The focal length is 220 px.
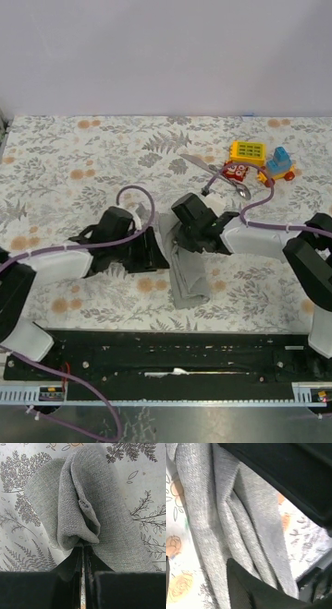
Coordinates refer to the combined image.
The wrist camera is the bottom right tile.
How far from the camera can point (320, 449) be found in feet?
0.389

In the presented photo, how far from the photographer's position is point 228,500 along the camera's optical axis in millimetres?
170

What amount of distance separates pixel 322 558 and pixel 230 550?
0.271 metres

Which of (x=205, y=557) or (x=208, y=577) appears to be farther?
(x=208, y=577)

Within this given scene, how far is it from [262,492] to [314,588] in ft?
0.964

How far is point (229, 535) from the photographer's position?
0.598 ft

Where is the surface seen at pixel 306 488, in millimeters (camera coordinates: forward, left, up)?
(122, -28, 19)

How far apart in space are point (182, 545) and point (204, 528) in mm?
21

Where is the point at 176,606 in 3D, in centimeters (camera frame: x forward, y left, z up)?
(17.6, 6.1, -6.8)

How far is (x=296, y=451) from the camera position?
12.1 centimetres

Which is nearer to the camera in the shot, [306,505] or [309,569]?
[306,505]

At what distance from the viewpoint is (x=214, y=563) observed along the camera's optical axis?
18.6cm

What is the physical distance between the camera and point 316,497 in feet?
0.396

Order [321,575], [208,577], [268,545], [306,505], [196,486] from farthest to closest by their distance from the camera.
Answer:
[321,575] → [268,545] → [208,577] → [196,486] → [306,505]

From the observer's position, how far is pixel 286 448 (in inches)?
4.81

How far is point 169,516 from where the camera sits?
14.5cm

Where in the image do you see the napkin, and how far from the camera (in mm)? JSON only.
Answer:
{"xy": [222, 509], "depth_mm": 166}

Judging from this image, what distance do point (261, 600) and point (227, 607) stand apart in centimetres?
15.5
